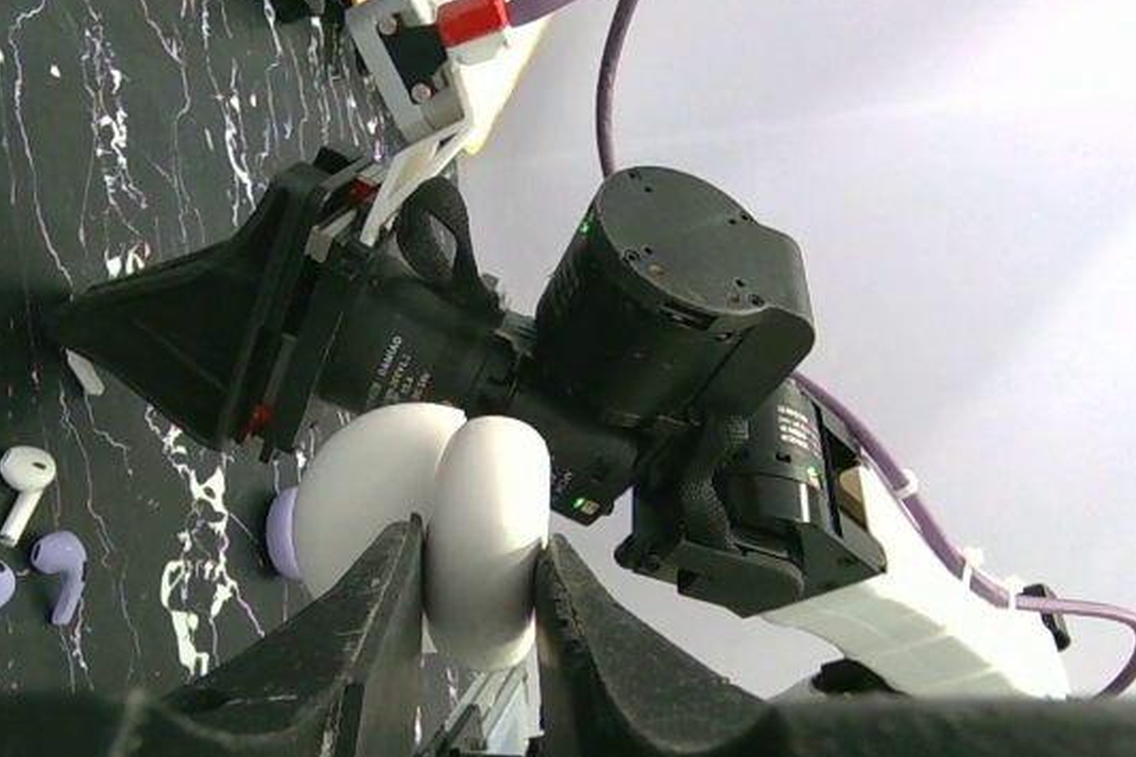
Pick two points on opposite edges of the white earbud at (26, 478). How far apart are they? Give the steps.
Real size ≈ 2.7 cm
Opposite edges: (25, 526), (28, 447)
Size in the image = sqrt((28 - 25)^2 + (526 - 447)^2) = 79 px
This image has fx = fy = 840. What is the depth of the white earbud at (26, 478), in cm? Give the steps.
Distance from the camera = focal length * real size / size in the image = 840 * 2.7 / 79 = 28.7 cm
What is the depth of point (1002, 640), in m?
0.356
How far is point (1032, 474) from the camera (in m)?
0.771
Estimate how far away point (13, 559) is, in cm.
27.8
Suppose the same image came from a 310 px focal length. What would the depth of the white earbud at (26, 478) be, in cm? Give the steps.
Distance from the camera = focal length * real size / size in the image = 310 * 2.7 / 79 = 10.6 cm
